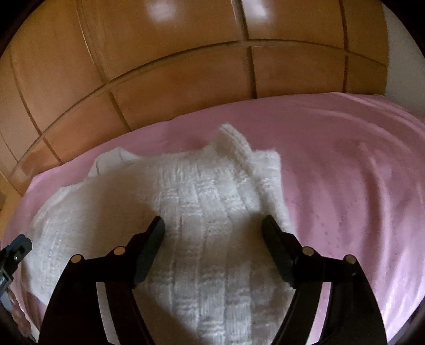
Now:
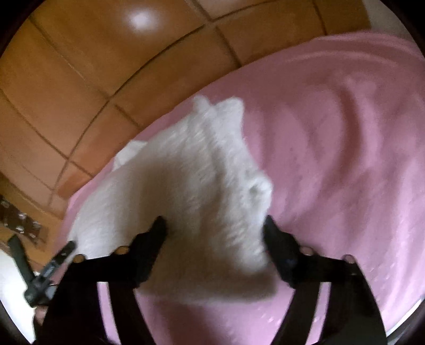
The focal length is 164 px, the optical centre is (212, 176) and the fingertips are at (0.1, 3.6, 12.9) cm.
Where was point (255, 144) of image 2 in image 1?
[292, 212]
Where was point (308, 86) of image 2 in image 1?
[336, 154]
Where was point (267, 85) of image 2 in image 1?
[292, 135]
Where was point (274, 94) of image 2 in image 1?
[302, 152]
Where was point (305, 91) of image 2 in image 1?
[335, 161]
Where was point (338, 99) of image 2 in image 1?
[364, 181]
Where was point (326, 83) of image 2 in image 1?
[354, 158]
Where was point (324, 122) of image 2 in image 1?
[354, 207]
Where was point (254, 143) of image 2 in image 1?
[292, 211]
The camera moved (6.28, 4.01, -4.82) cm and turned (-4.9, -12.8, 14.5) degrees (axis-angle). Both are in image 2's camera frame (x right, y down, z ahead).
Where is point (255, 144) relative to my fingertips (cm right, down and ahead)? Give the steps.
Same point in image 1: (292, 212)
Lens distortion: significant, but it mostly cancels in the depth
Without the rotation = (292, 212) rotated by (4.9, 12.8, -14.5) degrees = (348, 173)
Shift in x = 348 - 255 = 93 px
Pixels from centre = 348 - 212 = 136 px
Depth = (focal length * move right - pixels from centre * move ahead) / shift = (164 * 6.28 - 136 * (-4.82)) / 93 = (1029.92 - (-655.52)) / 93 = 1685.44 / 93 = 18.1 cm
Right of the camera ≈ 4.9 cm
Down from the camera ≈ -3.7 cm
Offset = (right, down, depth) - fingertips = (4.9, -3.7, 18.1) - (0.1, 3.6, 12.9) = (4.8, -7.3, 5.2) cm
Would the fingertips close on that exact spot? no
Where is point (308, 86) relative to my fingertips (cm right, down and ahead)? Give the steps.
Same point in image 1: (336, 154)
Lens distortion: too large to triangulate
Depth ≈ 19.6 cm
Right of the camera ≈ 15.1 cm
Down from the camera ≈ -14.3 cm
Offset = (right, down, depth) - fingertips = (15.1, -14.3, 19.6) - (0.1, 3.6, 12.9) = (15.0, -17.9, 6.7) cm
Would the fingertips close on that exact spot? no
